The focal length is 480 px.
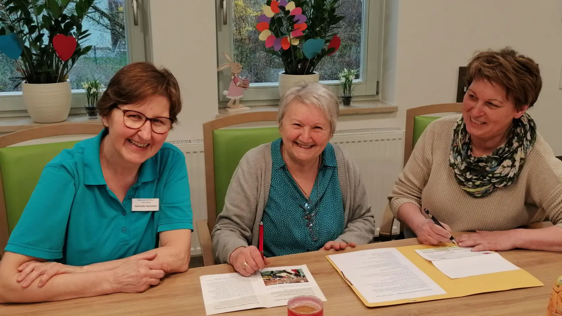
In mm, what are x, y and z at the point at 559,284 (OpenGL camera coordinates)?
(625, -284, -1085)

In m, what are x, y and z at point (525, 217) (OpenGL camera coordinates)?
(0.90, -0.22, -1.78)

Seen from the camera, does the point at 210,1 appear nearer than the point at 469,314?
No

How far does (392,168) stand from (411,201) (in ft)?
3.53

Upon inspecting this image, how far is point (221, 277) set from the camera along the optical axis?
1.34 m

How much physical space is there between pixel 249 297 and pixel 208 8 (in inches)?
70.0

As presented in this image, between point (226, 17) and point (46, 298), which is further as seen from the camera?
point (226, 17)

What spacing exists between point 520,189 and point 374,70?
1.58m

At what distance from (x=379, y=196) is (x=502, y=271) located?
159cm

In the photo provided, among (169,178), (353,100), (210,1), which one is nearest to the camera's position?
(169,178)

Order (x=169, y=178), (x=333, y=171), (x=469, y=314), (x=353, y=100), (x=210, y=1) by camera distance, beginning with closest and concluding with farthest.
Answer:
(x=469, y=314) → (x=169, y=178) → (x=333, y=171) → (x=210, y=1) → (x=353, y=100)

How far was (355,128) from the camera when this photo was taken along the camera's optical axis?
2.96 metres

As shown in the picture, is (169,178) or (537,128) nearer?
(169,178)

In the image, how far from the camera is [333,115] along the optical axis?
1.73m

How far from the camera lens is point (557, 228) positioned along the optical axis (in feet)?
5.09

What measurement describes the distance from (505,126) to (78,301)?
1470 millimetres

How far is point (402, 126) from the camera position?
304 centimetres

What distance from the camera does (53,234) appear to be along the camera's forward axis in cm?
131

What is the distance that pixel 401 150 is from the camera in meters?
2.90

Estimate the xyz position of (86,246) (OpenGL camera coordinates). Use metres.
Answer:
(-0.57, -0.26, -1.42)

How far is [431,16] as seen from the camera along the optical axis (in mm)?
2875

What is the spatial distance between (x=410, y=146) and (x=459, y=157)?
41 cm

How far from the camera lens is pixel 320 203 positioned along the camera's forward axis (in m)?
1.76
